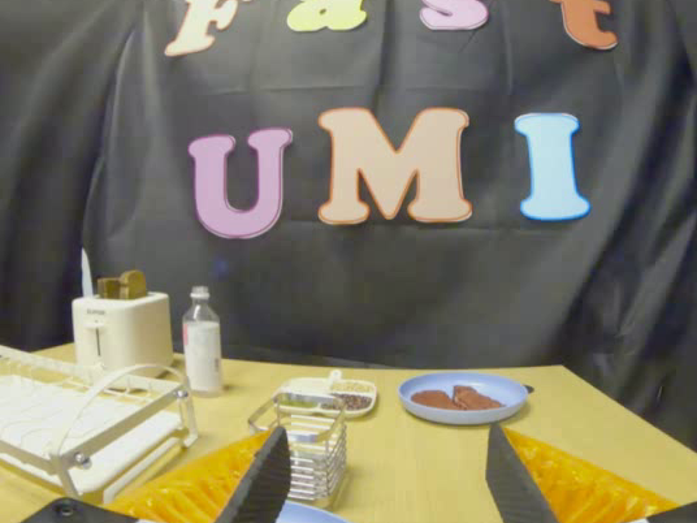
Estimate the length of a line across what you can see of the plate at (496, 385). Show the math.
Actual span ≈ 20.7 cm
Edges: (399, 398), (526, 398)
Apparent span = 526 - 399 = 127 px
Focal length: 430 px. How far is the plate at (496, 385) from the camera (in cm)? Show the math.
Depth = focal length × actual span / apparent span = 430 × 20.7 / 127 = 70.1 cm
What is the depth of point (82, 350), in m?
0.55
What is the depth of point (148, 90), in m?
0.98
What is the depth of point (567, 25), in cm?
95.5
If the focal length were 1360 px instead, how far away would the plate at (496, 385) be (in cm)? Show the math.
Depth = focal length × actual span / apparent span = 1360 × 20.7 / 127 = 221.7 cm
